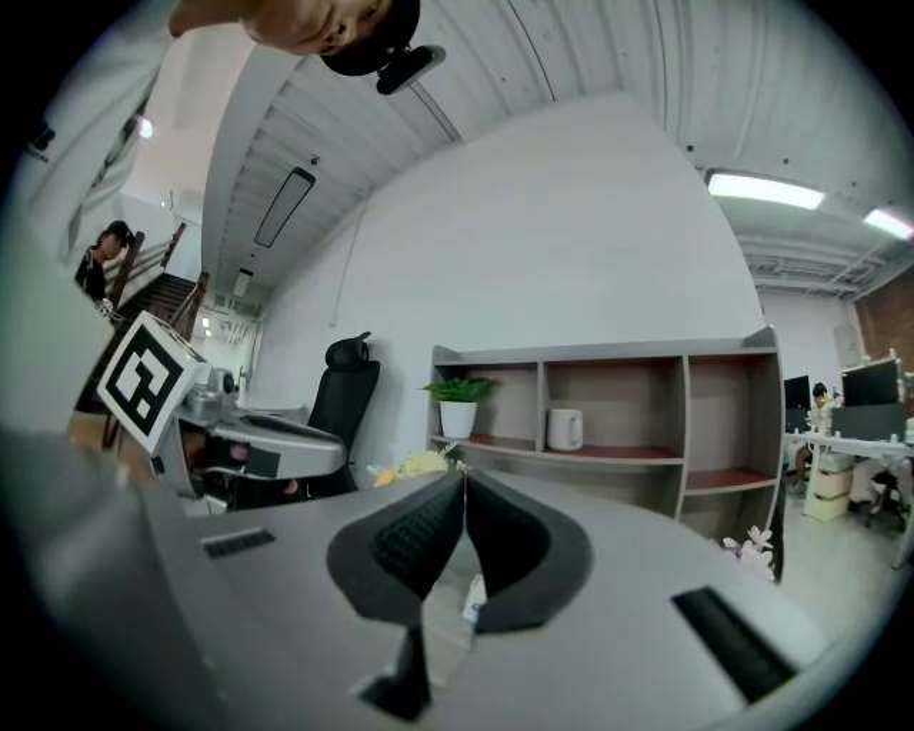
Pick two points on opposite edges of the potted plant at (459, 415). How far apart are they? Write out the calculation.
True span ≈ 15.9 cm
Opposite edges: (459, 379), (459, 437)
Span in pixels = 437 - 379 = 58 px
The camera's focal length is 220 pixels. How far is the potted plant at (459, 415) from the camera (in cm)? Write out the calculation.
Depth = focal length * true span / span in pixels = 220 * 15.9 / 58 = 60.3 cm
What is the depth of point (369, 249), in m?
1.25
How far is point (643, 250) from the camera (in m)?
0.48
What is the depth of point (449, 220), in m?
0.90
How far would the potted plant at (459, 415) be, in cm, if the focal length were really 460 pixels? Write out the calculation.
Depth = focal length * true span / span in pixels = 460 * 15.9 / 58 = 126.1 cm
